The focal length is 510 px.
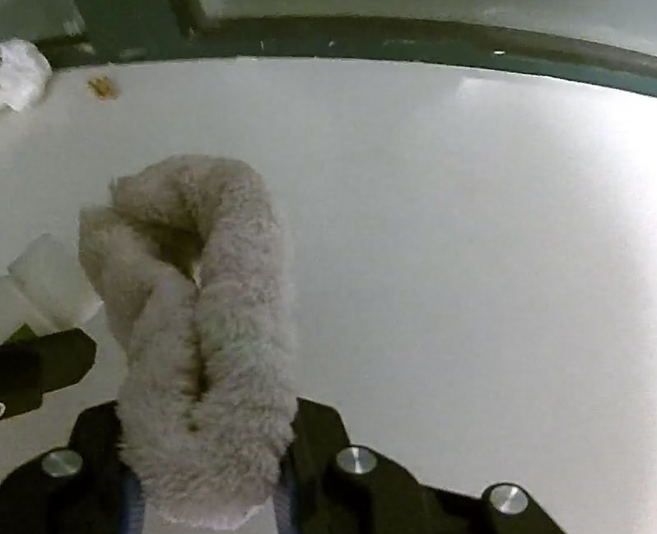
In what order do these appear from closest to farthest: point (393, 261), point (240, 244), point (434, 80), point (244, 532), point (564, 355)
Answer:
point (240, 244)
point (244, 532)
point (564, 355)
point (393, 261)
point (434, 80)

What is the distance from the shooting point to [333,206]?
0.242 m

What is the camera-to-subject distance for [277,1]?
0.977 ft

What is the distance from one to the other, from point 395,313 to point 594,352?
93 millimetres

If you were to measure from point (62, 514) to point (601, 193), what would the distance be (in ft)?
0.880

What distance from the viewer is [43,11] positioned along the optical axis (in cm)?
30.2

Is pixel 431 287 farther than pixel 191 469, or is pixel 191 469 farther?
pixel 431 287

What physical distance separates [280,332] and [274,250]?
0.055 feet

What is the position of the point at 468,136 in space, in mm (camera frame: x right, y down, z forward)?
(79, -69, 262)

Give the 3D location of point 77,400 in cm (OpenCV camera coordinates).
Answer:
(-10.5, 5.9, 19.2)

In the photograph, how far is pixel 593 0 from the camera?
258mm

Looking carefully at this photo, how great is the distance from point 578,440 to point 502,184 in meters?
0.128

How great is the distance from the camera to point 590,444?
0.175 meters

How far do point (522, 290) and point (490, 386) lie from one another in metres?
0.047

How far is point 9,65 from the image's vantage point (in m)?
0.294

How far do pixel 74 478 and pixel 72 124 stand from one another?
28.6 cm

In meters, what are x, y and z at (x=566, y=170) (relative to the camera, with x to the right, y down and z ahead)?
(0.132, -0.049, 0.249)

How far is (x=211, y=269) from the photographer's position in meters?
0.091

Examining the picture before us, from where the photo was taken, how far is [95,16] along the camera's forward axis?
0.290 metres

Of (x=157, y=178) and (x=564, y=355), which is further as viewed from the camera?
(x=564, y=355)

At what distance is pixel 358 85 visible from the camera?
11.37 inches

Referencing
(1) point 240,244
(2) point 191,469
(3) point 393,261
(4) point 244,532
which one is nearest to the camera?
(2) point 191,469

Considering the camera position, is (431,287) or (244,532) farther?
(431,287)
